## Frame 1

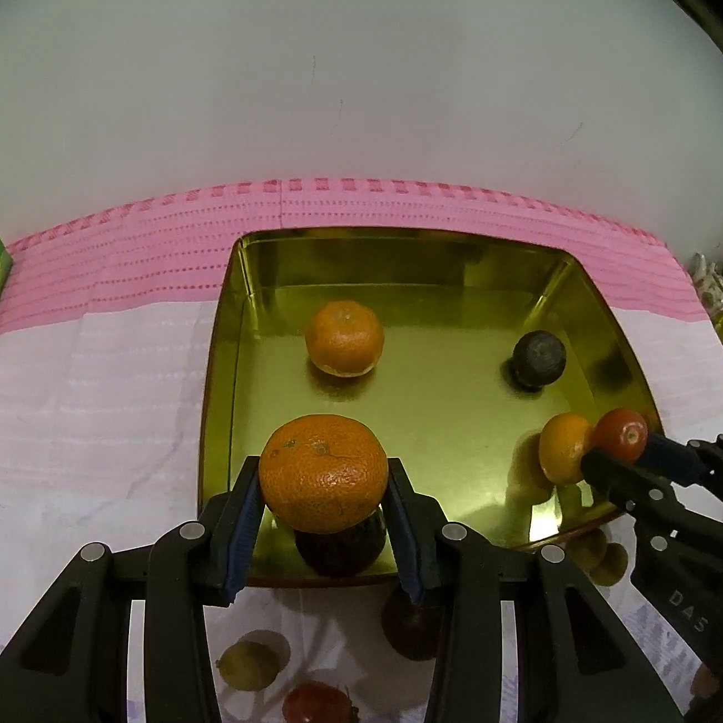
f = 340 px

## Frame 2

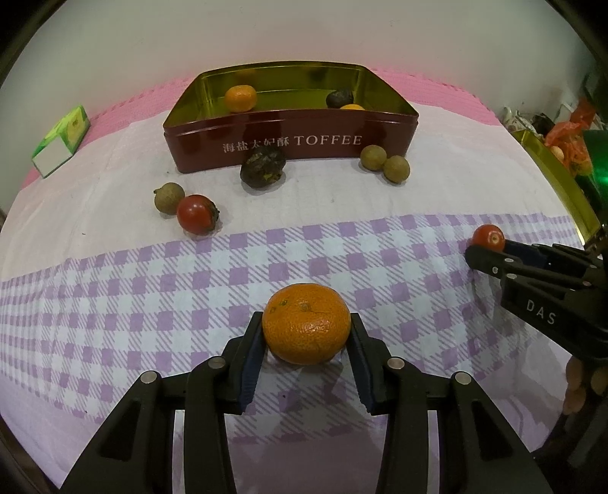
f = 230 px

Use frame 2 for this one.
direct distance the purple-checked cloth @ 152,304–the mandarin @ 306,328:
109 mm.
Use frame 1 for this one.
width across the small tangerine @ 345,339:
40 mm.
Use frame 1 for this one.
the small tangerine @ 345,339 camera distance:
169 mm.
